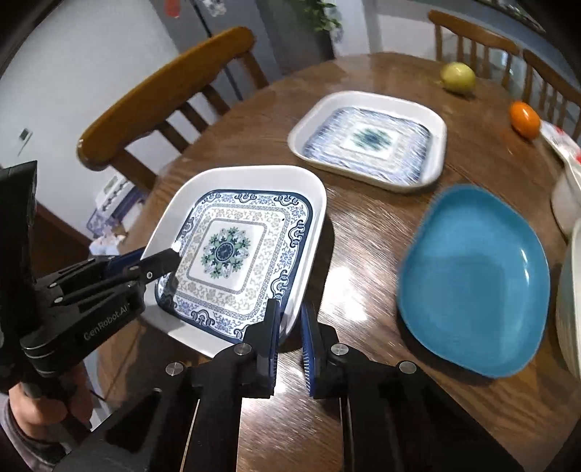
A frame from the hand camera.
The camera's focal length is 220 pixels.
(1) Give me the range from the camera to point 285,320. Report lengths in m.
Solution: Maybe 0.131m.
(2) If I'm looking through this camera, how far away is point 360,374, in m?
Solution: About 0.065m from the camera.
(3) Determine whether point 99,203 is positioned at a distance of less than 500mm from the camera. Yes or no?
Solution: no
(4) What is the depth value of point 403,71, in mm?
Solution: 279mm or so.
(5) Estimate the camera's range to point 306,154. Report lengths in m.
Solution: Looks like 0.216m.
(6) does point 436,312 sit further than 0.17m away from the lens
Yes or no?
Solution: no
